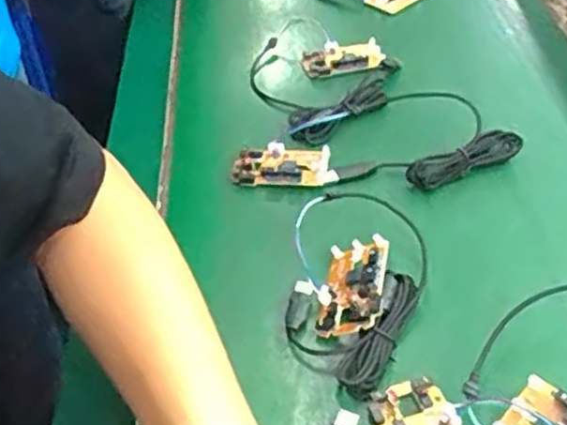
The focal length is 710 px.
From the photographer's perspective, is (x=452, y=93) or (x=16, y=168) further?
(x=452, y=93)

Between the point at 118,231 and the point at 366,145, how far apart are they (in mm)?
351

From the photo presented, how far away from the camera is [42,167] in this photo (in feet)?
1.24

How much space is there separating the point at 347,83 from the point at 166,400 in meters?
0.44

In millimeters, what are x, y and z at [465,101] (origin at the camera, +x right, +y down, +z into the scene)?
(158, -96, 620)

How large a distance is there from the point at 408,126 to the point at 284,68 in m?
0.16

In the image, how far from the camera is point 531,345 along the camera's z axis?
1.606 feet

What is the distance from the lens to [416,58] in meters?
0.75

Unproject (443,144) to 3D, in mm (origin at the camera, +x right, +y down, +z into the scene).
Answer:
(145, -62, 644)

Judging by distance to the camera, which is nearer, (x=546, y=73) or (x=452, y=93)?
(x=452, y=93)

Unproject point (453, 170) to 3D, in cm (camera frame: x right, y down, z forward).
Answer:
(14.0, -3.5, 58.9)

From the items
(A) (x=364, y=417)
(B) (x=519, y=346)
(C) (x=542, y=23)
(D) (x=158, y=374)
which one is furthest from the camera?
(C) (x=542, y=23)

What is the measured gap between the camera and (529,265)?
52.6cm

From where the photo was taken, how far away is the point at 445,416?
0.42 meters

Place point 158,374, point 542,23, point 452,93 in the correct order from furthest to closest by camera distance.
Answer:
point 542,23 → point 452,93 → point 158,374

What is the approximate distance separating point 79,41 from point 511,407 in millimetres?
659

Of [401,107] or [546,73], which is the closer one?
[401,107]

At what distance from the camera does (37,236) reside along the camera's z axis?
0.38 m

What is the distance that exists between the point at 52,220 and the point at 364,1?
22.37 inches

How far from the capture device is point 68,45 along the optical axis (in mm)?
855

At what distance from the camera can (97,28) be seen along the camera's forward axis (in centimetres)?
84.7

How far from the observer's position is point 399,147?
67.8cm
